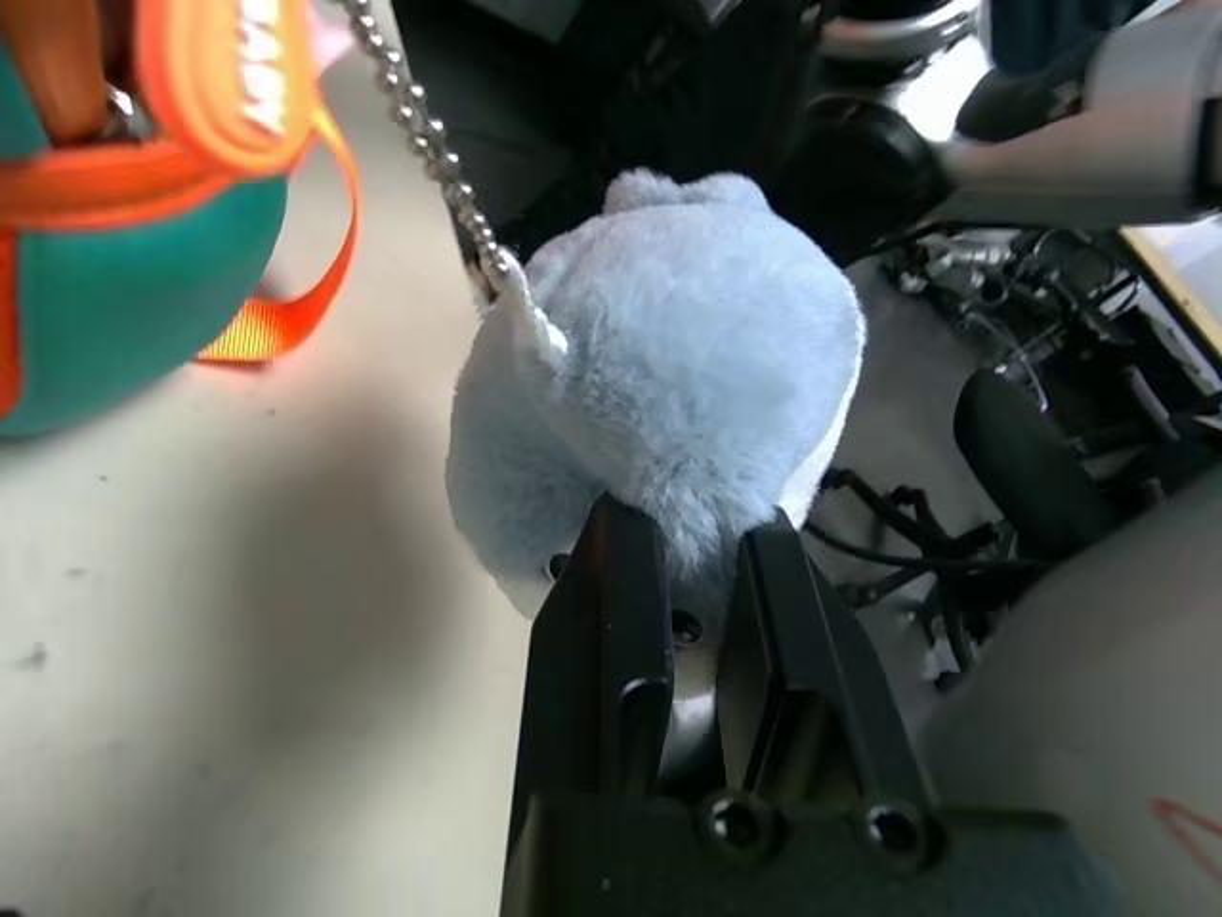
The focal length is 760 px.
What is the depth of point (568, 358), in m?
0.12
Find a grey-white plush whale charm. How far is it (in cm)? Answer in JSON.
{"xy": [676, 367], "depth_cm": 11.2}
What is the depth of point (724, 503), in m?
0.11
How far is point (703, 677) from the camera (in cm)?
11.6
